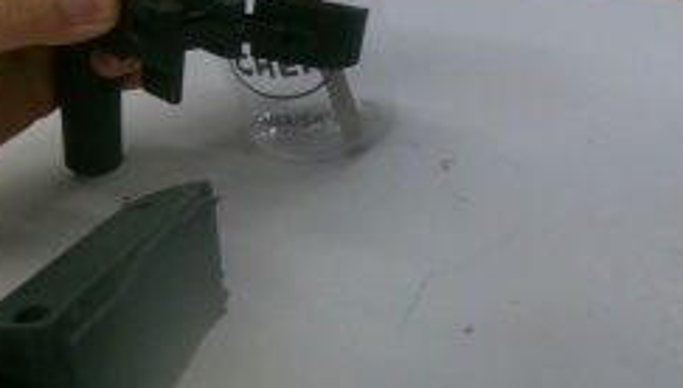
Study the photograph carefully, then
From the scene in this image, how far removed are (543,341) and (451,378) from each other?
0.030 metres

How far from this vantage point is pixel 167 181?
0.278 m

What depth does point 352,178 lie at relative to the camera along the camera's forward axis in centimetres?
25.6

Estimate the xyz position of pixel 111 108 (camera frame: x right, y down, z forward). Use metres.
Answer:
(-0.094, -0.036, 0.269)

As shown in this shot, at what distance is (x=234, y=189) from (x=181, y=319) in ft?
0.606

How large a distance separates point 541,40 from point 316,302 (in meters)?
0.219

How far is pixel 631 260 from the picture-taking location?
193mm

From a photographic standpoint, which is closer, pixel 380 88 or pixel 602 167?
pixel 602 167

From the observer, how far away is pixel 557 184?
232 mm

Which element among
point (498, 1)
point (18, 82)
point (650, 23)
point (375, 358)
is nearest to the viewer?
point (375, 358)

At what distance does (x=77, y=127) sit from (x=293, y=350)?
14.3 centimetres

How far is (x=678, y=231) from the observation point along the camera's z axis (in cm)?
19.9

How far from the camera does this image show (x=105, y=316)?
0.223ft

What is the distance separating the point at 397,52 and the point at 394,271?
7.07 inches

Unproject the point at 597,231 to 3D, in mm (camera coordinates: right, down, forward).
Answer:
(90, 14, 206)

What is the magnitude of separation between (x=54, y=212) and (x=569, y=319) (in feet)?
0.685

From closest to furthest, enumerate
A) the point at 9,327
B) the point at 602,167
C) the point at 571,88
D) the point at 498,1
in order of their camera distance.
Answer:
1. the point at 9,327
2. the point at 602,167
3. the point at 571,88
4. the point at 498,1

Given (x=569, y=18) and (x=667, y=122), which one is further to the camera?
(x=569, y=18)

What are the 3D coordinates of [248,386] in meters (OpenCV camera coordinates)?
(-0.025, 0.055, 0.183)

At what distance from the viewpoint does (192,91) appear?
1.143 feet

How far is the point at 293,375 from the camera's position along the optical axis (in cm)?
18.3

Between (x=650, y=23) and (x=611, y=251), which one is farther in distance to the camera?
(x=650, y=23)

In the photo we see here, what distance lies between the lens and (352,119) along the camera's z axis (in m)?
0.260
